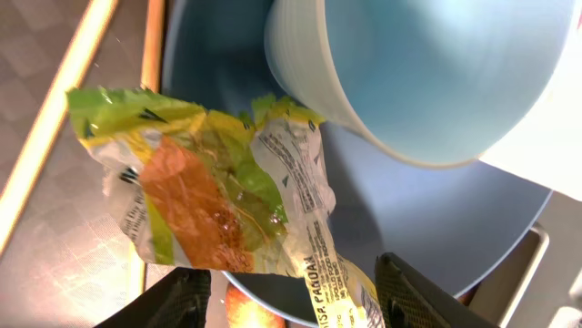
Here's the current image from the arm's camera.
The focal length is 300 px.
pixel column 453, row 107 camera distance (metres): 0.10
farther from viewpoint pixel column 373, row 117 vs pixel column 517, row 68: pixel column 373, row 117
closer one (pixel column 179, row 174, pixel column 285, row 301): pixel column 179, row 174
